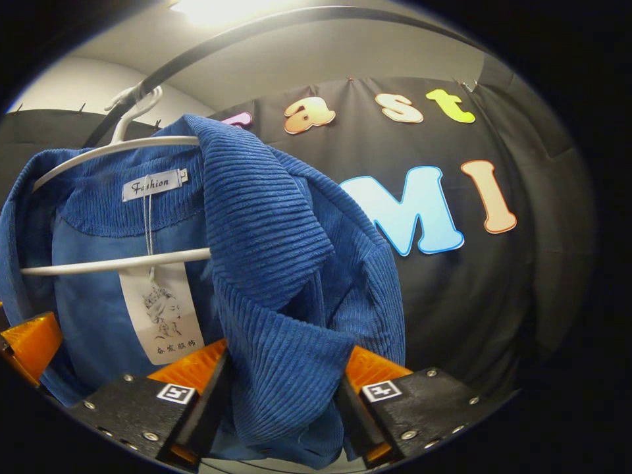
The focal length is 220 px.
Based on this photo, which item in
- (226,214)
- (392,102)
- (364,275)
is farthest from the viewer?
(392,102)

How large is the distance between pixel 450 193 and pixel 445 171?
9.0 centimetres

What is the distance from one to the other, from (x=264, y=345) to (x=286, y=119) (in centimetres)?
90.6

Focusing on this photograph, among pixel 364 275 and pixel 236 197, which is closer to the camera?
pixel 236 197

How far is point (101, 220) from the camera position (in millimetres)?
90

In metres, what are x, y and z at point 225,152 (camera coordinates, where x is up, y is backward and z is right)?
(0.046, -0.084, -0.040)

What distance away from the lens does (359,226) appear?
14.6cm

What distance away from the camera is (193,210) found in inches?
4.43

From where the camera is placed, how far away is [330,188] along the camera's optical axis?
0.137 meters

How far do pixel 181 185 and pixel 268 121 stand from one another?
84.5 cm

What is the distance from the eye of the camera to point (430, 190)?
1.893ft

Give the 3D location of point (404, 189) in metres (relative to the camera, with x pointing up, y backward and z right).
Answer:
(0.162, -0.598, 0.278)

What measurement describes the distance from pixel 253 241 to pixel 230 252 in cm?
1.1

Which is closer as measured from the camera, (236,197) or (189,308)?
(236,197)

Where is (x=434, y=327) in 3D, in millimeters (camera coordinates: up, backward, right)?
(-309, -529, 387)

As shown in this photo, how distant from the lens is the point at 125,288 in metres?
0.085

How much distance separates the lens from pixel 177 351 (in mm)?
100

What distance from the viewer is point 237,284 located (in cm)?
8.2

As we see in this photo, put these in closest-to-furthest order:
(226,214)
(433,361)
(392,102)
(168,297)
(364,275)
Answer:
(226,214) < (168,297) < (364,275) < (433,361) < (392,102)

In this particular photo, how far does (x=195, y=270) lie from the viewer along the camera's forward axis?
4.47 inches

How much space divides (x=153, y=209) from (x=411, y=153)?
0.733 meters

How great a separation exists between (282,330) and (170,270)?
81mm

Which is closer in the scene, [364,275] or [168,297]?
[168,297]
